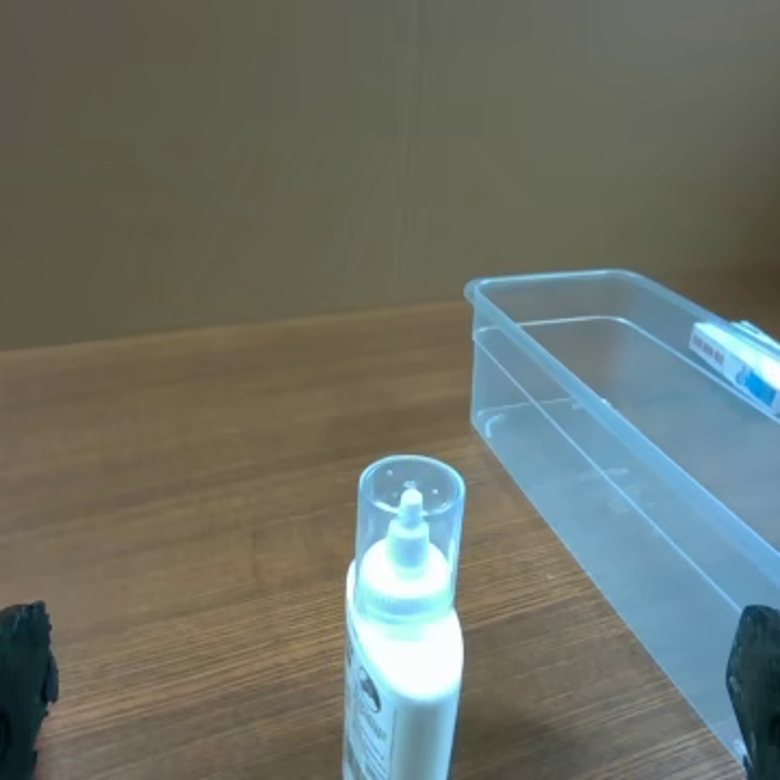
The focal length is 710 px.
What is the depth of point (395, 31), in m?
0.55
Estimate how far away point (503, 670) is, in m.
0.31
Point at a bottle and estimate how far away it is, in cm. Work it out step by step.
Pixel: (382, 718)
Endpoints: (347, 617), (458, 618)
Apparent size = √((458 − 347)² + (618 − 617)²) = 111 px
True size ≈ 3.0 cm
Distance from the camera = focal length × true size / apparent size = 710 × 3.0 / 111 = 19.2 cm
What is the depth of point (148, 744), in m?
0.27
